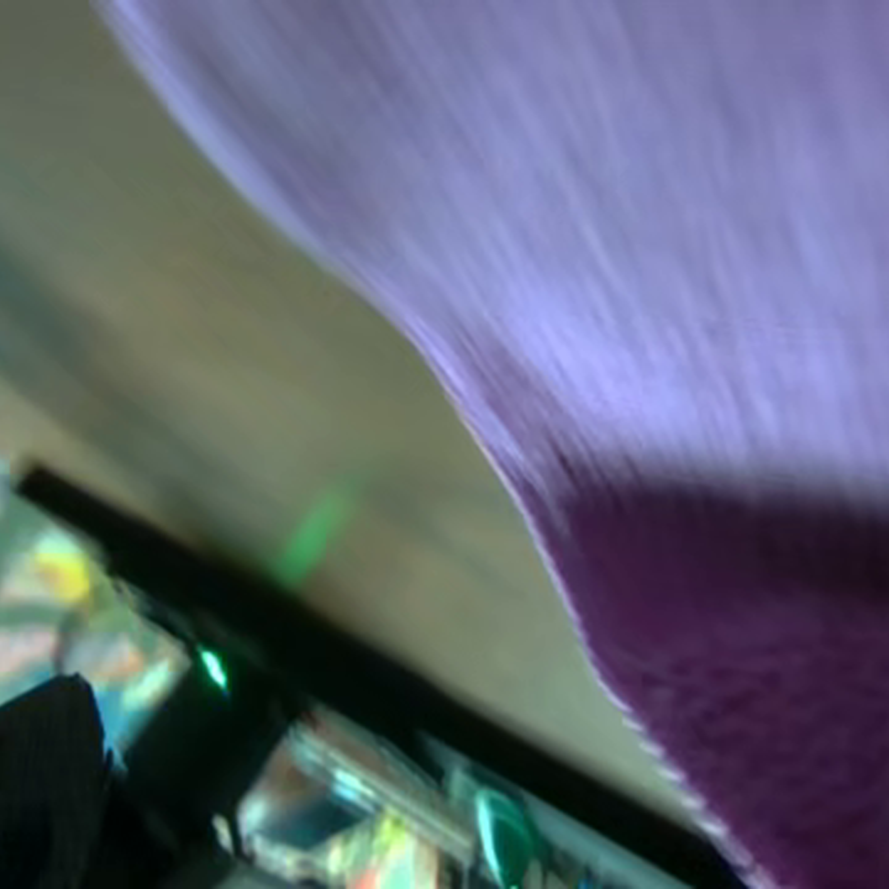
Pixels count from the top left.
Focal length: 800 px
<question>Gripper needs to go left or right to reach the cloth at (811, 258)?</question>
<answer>right</answer>
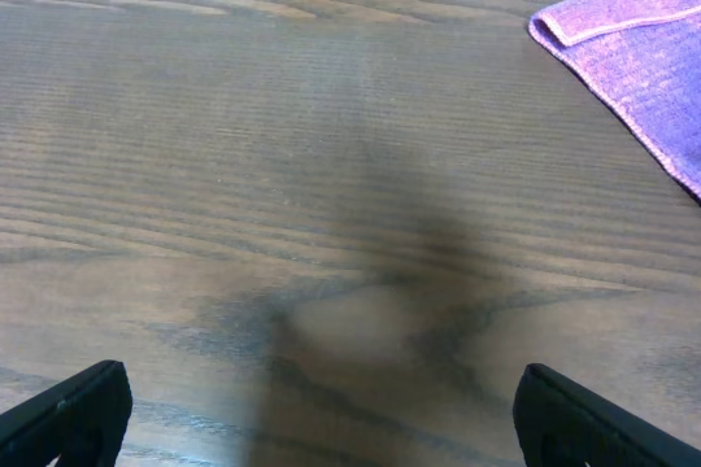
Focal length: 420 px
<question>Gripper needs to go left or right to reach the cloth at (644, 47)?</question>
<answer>right</answer>
